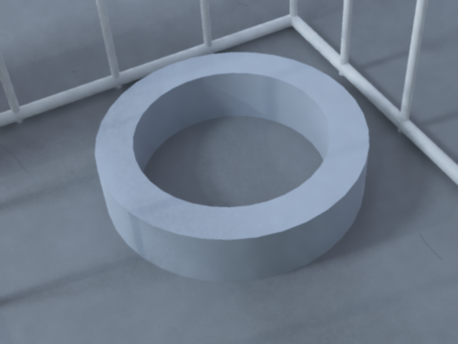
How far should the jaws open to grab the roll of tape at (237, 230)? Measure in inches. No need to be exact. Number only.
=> 4
